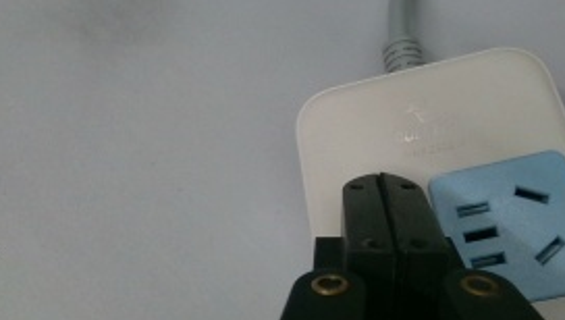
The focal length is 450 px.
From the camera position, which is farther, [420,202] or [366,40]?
[366,40]

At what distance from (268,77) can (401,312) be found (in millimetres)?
115

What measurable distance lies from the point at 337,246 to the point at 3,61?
188 mm

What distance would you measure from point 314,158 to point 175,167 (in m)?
0.064

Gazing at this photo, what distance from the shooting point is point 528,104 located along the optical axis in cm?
11.0

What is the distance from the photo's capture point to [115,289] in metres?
0.155

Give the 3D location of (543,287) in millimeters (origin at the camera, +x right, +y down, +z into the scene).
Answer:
(58, 28, 94)

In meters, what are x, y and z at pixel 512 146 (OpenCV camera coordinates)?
(0.057, -0.003, 0.108)

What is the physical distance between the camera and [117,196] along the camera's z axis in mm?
168

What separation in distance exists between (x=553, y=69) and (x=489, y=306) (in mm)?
114

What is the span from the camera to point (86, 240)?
16.5cm

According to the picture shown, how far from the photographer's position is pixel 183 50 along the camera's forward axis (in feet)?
0.604

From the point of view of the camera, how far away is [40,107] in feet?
0.636

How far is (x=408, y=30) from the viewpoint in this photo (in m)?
0.159

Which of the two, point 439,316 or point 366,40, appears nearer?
point 439,316

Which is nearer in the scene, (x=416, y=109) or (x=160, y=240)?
(x=416, y=109)

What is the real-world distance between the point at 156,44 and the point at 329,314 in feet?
0.510

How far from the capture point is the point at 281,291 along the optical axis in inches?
5.44

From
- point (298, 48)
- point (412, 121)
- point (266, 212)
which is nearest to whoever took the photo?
point (412, 121)

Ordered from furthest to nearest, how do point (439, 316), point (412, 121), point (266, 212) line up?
point (266, 212) → point (412, 121) → point (439, 316)

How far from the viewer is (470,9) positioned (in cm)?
15.7

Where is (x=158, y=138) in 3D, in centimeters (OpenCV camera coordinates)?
(-4.5, -0.8, 17.2)

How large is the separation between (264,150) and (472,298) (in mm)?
105
